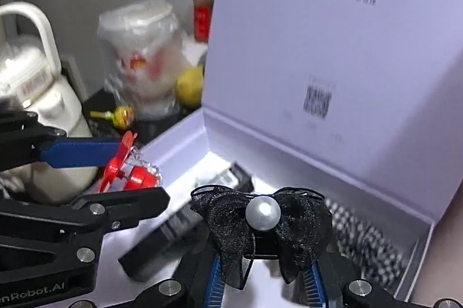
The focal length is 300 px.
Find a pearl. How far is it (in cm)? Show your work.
Position in the image: (264, 213)
Edges: (263, 195), (263, 231)
Apparent span = 231 - 195 = 36 px
Physical span ≈ 1.2 cm
Depth = focal length · physical span / apparent span = 300 · 1.2 / 36 = 10.0 cm
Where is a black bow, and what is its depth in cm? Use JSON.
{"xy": [301, 232], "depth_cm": 9.4}
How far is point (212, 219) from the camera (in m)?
0.098
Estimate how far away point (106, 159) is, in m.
0.165
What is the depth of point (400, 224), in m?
0.200
